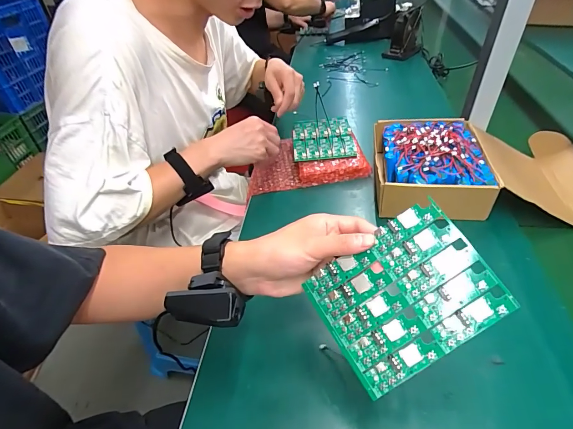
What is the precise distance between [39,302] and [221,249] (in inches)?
6.63

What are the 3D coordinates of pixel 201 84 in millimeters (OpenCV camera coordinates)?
(-149, -231, 621)

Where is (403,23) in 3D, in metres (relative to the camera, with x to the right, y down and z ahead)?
(0.360, -0.584, 1.021)

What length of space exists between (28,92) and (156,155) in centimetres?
143.5

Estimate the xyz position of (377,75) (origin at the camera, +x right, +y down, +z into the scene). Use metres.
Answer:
(0.273, -0.413, 0.999)

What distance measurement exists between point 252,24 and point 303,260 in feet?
4.37

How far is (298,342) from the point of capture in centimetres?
41.3

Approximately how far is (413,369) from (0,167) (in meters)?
1.84

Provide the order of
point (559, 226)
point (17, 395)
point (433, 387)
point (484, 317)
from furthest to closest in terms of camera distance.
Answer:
1. point (559, 226)
2. point (433, 387)
3. point (17, 395)
4. point (484, 317)

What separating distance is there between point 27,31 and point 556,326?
205.7 cm

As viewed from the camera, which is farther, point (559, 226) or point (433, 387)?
point (559, 226)

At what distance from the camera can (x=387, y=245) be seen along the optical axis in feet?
1.03

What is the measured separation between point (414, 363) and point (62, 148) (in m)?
0.49

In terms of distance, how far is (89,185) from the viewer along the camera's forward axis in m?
0.48

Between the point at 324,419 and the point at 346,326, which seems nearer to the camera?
the point at 346,326

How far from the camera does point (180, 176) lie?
21.31 inches

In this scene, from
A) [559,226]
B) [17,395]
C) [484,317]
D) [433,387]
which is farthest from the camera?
[559,226]

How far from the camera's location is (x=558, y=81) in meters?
1.01

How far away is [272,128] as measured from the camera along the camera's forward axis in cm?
60.1

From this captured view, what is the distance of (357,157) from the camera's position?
63.4 centimetres

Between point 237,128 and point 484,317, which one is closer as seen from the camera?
point 484,317

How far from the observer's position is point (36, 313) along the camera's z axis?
325 millimetres

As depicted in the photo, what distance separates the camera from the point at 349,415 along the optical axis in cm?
35.0
